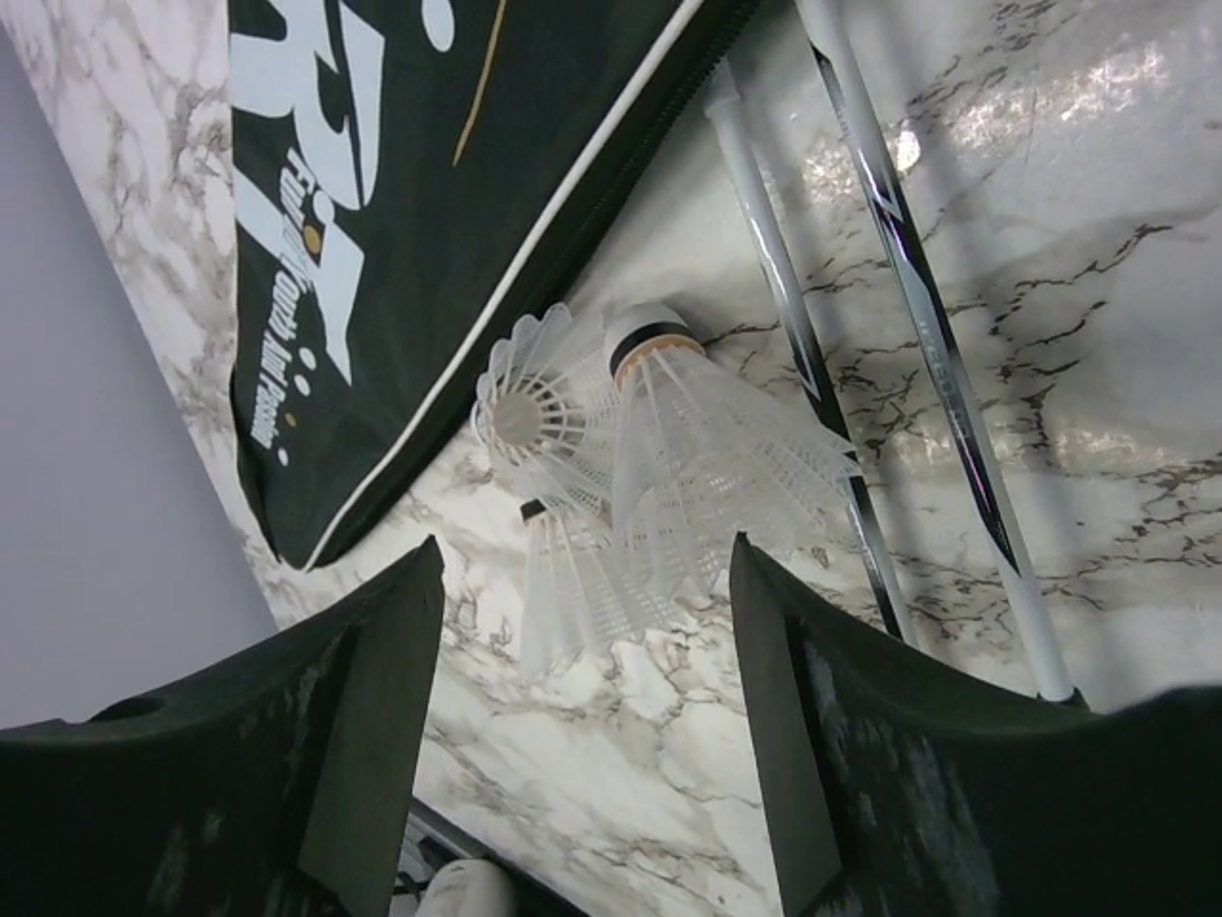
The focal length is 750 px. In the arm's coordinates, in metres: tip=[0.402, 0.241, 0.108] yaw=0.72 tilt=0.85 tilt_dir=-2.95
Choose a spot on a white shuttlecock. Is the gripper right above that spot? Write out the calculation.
White shuttlecock: at (715, 459)
Spot straight below the gripper: (735, 473)
Error right in the image ~ -0.005 m
Error up in the image ~ 0.003 m
Image right, in the arm's axes = (cos(yaw), sin(yaw)) = (cos(0.72), sin(0.72)) = (0.752, 0.659)
Image up, in the arm's axes = (-sin(yaw), cos(yaw)) = (-0.659, 0.752)
Move = error right * image right + error up * image up = -0.005 * (0.752, 0.659) + 0.003 * (-0.659, 0.752) = (-0.006, -0.001) m
Target = tip + move = (0.402, 0.241) + (-0.006, -0.001) = (0.396, 0.240) m
Length of the move = sqrt((-0.006)**2 + (-0.001)**2) = 0.006 m
Lined up (within 0.02 m)? 0.006 < 0.02, so yes
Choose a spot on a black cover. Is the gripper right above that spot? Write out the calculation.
Black cover: at (401, 167)
Spot straight below the gripper: (735, 473)
Error right in the image ~ -0.151 m
Error up in the image ~ 0.058 m
Image right, in the arm's axes = (cos(yaw), sin(yaw)) = (cos(0.72), sin(0.72)) = (0.752, 0.659)
Image up, in the arm's axes = (-sin(yaw), cos(yaw)) = (-0.659, 0.752)
Move = error right * image right + error up * image up = -0.151 * (0.752, 0.659) + 0.058 * (-0.659, 0.752) = (-0.152, -0.056) m
Target = tip + move = (0.402, 0.241) + (-0.152, -0.056) = (0.250, 0.185) m
Length of the move = sqrt((-0.152)**2 + (-0.056)**2) = 0.162 m
Lined up (within 0.02 m)? 0.162 >= 0.02, so no
